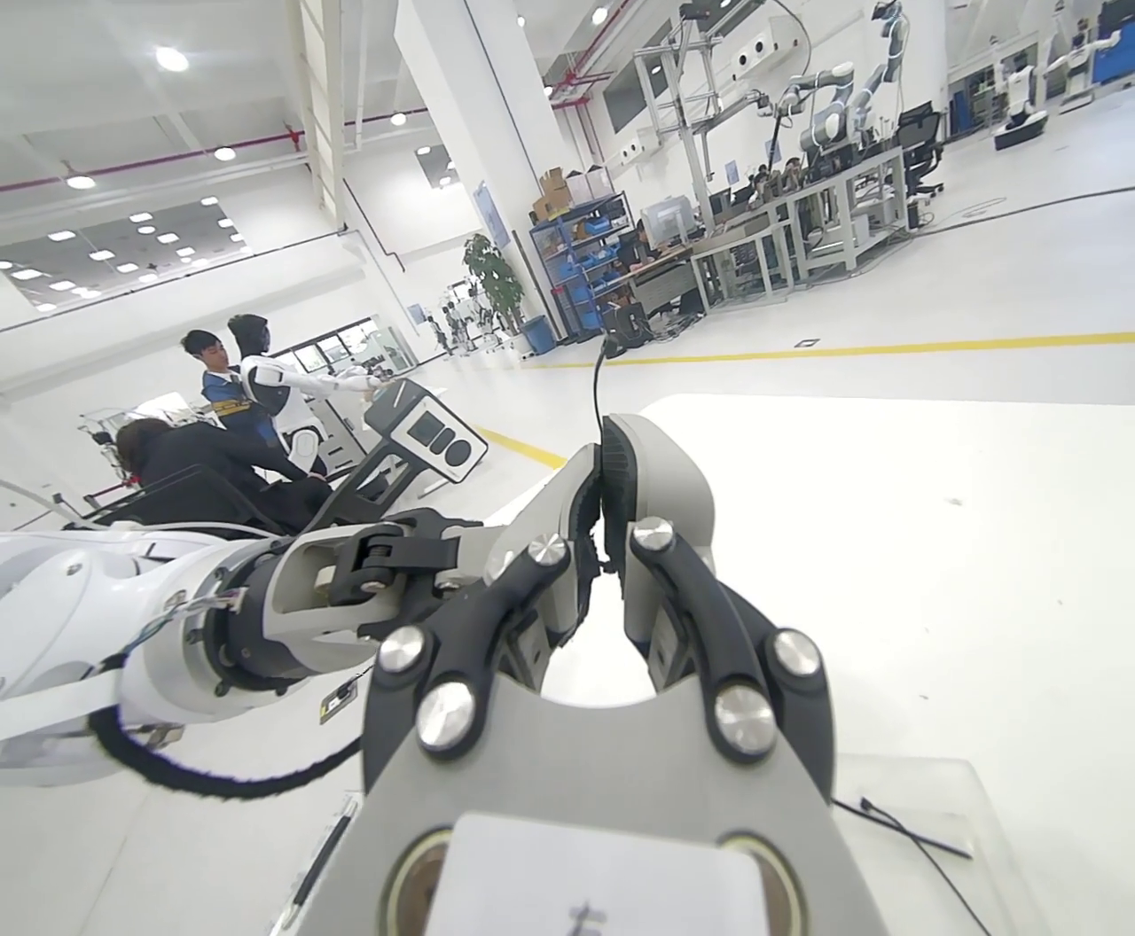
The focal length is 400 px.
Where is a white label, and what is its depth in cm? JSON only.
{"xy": [514, 876], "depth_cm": 4.3}
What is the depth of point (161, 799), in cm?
130.5
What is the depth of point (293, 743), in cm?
130.9
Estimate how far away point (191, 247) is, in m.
5.720
